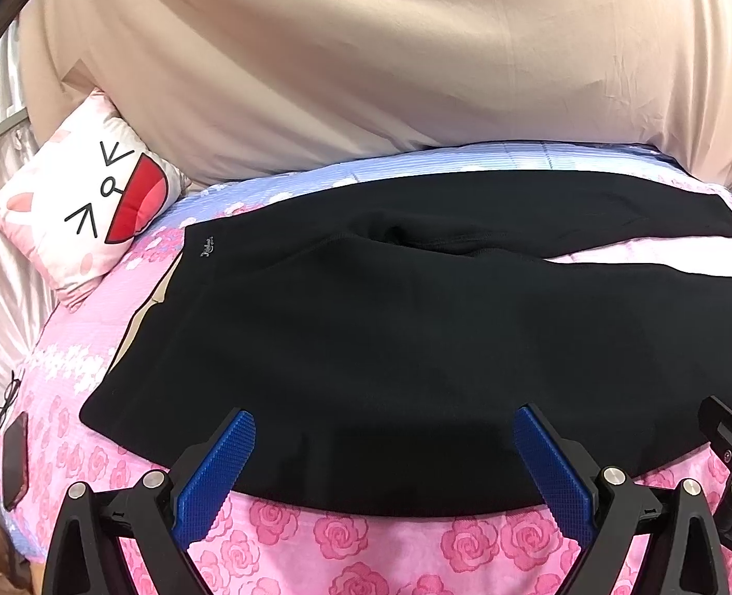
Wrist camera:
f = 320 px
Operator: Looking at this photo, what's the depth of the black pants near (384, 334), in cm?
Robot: About 22.5 centimeters
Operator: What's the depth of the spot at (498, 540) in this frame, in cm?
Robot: About 11.5 centimeters
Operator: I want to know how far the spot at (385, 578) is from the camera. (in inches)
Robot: About 4.5 inches
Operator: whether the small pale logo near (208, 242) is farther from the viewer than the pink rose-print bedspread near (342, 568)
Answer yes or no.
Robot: Yes
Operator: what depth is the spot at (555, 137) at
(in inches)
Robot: About 16.2 inches
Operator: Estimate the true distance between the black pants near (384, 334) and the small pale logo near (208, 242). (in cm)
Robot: About 30.3 centimeters
